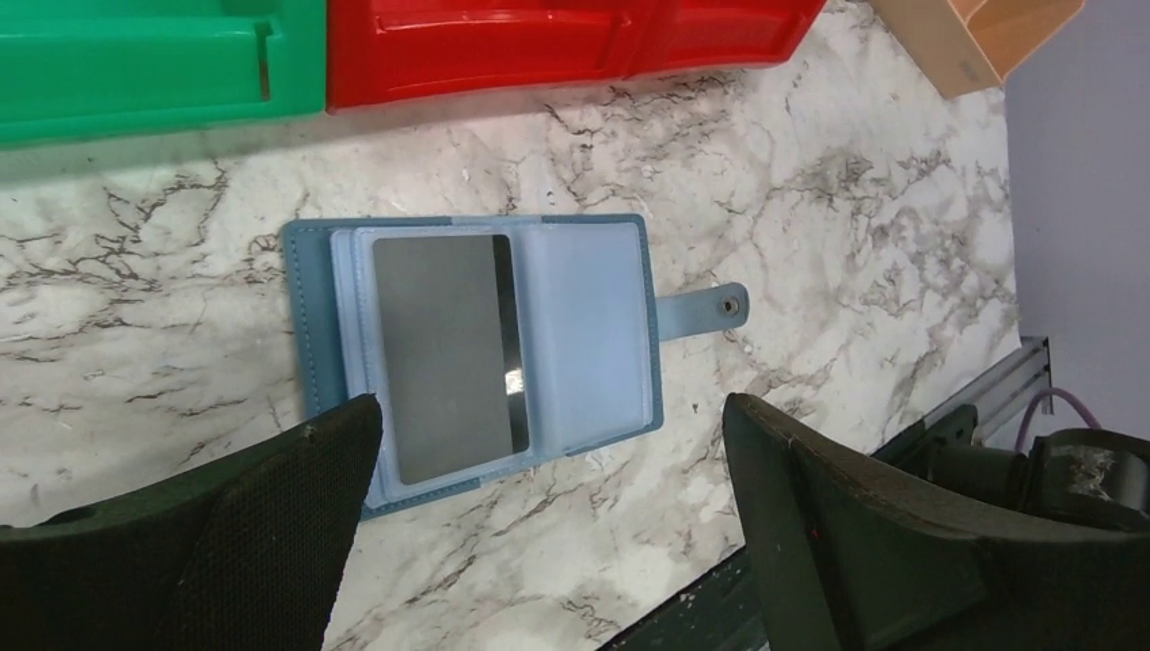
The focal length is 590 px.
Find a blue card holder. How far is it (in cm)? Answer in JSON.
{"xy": [597, 322], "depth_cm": 25.6}
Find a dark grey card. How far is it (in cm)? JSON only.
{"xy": [445, 284], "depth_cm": 21.2}
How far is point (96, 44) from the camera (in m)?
0.12
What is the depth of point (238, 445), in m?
0.18
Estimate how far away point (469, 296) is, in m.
0.22
